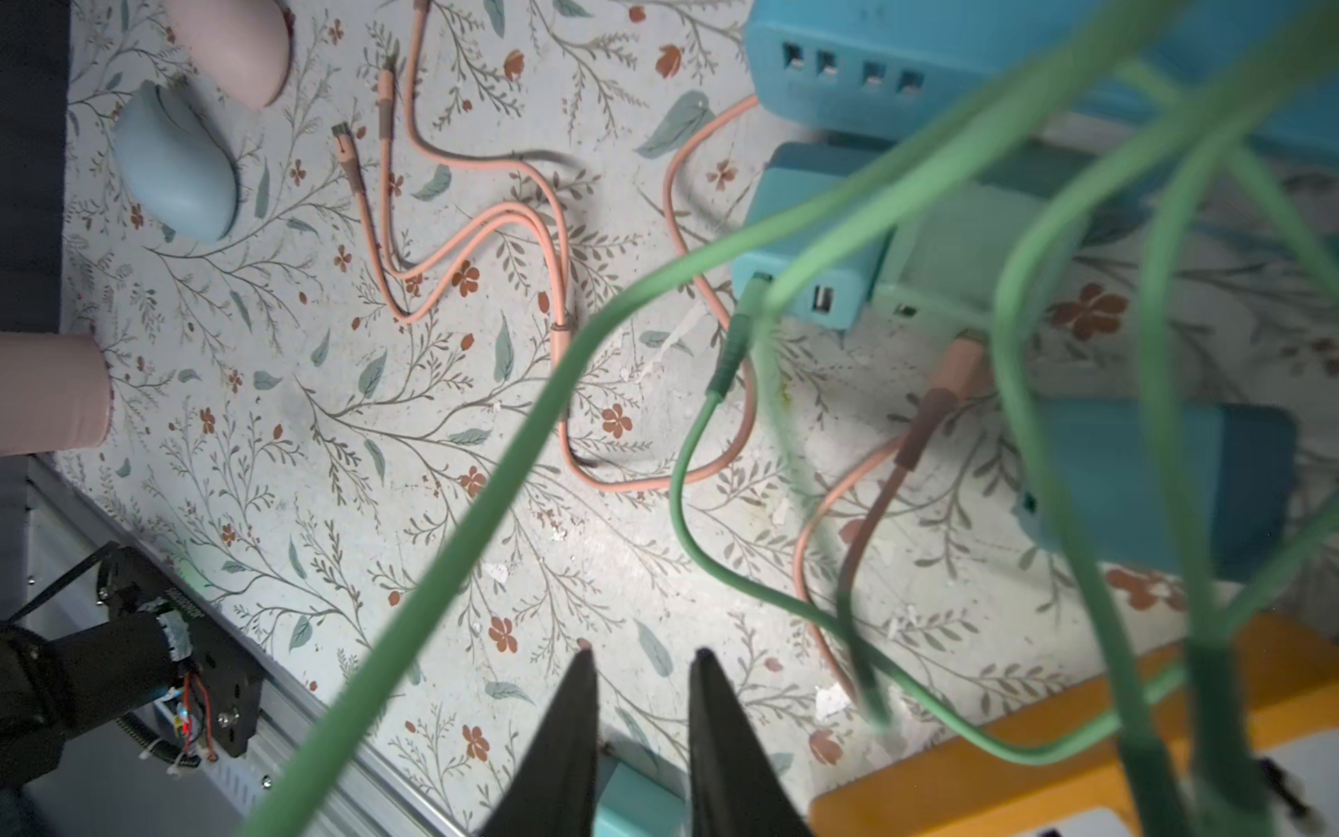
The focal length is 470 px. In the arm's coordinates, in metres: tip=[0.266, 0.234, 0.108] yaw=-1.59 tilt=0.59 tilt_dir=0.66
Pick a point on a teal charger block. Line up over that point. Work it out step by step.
Teal charger block: at (1099, 451)
Going straight down, the gripper lands at: (748, 544)
Gap right in the image ≈ 0.095 m
Gap up in the image ≈ 0.041 m
Image right, in the arm's axes = (cos(yaw), sin(yaw)) = (cos(-1.59), sin(-1.59)) = (-0.019, -1.000)
Image up, in the arm's axes = (-sin(yaw), cos(yaw)) = (1.000, -0.019)
Move = gap right * image right + gap up * image up = 0.095 * (-0.019, -1.000) + 0.041 * (1.000, -0.019) = (0.039, -0.096) m
Target = tip + move = (0.266, 0.234) + (0.039, -0.096) = (0.305, 0.138) m
Length of the move = sqrt(0.039^2 + (-0.096)^2) = 0.104 m
Lined up before moving (within 0.02 m)? 0.104 >= 0.02, so no
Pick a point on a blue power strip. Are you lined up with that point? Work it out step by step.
Blue power strip: at (862, 68)
Going straight down, the gripper lands at: (748, 544)
Gap right in the image ≈ 0.038 m
Gap up in the image ≈ 0.133 m
Image right, in the arm's axes = (cos(yaw), sin(yaw)) = (cos(-1.59), sin(-1.59)) = (-0.019, -1.000)
Image up, in the arm's axes = (-sin(yaw), cos(yaw)) = (1.000, -0.019)
Move = gap right * image right + gap up * image up = 0.038 * (-0.019, -1.000) + 0.133 * (1.000, -0.019) = (0.132, -0.041) m
Target = tip + move = (0.266, 0.234) + (0.132, -0.041) = (0.398, 0.193) m
Length of the move = sqrt(0.132^2 + (-0.041)^2) = 0.138 m
Lined up (within 0.02 m)? 0.138 >= 0.02, so no
